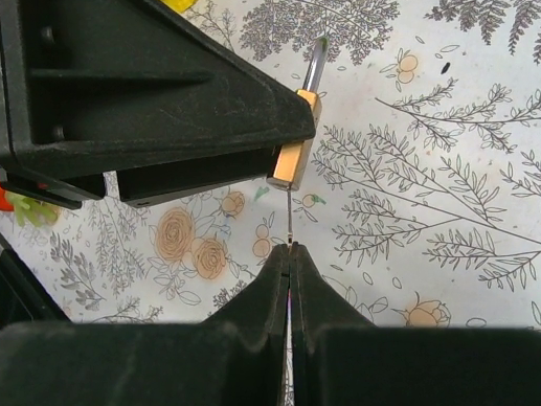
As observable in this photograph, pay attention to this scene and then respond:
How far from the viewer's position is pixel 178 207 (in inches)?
11.93

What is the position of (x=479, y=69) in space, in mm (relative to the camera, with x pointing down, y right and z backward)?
(-66, 103, -196)

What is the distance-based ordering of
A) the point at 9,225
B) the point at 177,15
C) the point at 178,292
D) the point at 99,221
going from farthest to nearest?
the point at 9,225
the point at 99,221
the point at 178,292
the point at 177,15

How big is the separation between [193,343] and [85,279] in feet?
1.169

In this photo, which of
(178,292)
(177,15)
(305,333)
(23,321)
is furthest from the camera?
(23,321)

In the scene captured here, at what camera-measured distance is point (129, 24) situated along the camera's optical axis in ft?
0.418

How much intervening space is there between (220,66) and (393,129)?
120mm

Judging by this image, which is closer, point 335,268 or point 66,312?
point 335,268

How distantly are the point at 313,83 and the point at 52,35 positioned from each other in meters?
0.079

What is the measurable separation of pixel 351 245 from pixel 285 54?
0.448 ft

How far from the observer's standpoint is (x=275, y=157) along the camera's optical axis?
13.8cm

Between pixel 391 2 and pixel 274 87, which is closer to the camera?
pixel 274 87

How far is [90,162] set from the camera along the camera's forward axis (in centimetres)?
11.6

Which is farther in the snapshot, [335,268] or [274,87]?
[335,268]

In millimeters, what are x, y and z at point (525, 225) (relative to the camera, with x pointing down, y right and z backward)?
(10, 111, -172)

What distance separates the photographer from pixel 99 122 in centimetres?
12.2

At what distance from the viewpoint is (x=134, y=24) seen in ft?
0.418

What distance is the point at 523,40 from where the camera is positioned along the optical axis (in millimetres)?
187

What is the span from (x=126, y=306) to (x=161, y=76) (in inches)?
9.32

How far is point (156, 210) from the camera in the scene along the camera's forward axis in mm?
317

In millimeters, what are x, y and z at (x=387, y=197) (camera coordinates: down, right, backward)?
(-3, 61, -212)

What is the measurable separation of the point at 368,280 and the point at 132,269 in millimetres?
191

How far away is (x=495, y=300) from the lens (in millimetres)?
173
